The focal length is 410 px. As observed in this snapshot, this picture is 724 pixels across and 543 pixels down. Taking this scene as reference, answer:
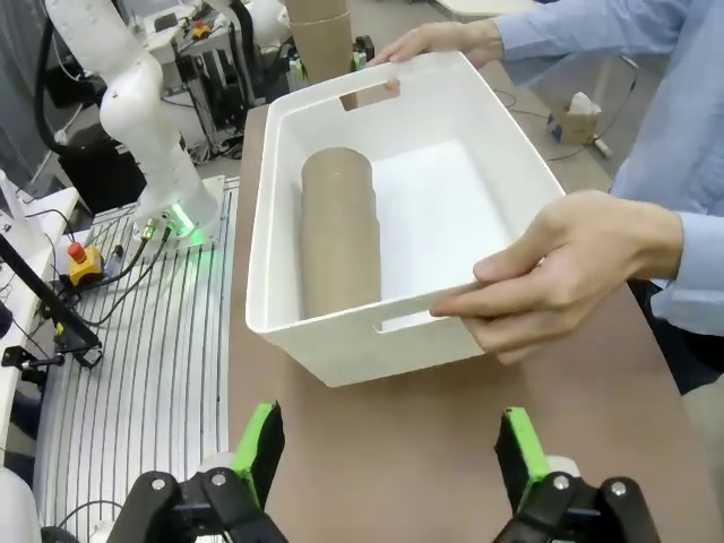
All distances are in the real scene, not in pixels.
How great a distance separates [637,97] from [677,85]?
352.4 centimetres

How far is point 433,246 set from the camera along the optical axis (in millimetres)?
431

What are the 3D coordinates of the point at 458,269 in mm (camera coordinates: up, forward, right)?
(18, 400, 99)

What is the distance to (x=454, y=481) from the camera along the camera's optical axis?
0.406m

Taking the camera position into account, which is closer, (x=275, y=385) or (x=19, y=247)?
(x=275, y=385)

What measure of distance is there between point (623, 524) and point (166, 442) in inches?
27.26

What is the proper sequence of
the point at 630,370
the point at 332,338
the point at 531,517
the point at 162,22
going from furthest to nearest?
1. the point at 162,22
2. the point at 630,370
3. the point at 332,338
4. the point at 531,517

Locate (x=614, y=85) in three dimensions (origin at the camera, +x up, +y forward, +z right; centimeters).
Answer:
(184.8, 282.2, 231.2)

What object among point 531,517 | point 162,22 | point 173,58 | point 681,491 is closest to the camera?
point 531,517

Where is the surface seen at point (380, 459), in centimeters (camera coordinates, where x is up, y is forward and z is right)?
(-19.7, 43.1, 2.2)

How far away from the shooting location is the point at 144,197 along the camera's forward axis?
82.2 cm

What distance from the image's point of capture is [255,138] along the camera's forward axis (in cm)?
84.5

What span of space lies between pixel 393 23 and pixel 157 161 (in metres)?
4.216

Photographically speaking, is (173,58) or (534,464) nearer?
(534,464)

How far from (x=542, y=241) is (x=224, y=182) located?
3.054 ft

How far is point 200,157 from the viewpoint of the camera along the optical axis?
8.089 ft

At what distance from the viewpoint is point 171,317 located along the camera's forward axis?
2.459ft

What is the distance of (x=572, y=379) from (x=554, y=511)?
1.445ft

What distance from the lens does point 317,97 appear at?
1.566ft

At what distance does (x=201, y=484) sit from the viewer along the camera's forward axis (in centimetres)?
9.6

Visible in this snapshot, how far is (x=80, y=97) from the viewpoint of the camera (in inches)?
81.06

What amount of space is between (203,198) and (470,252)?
682mm

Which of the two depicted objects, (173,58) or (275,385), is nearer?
(275,385)
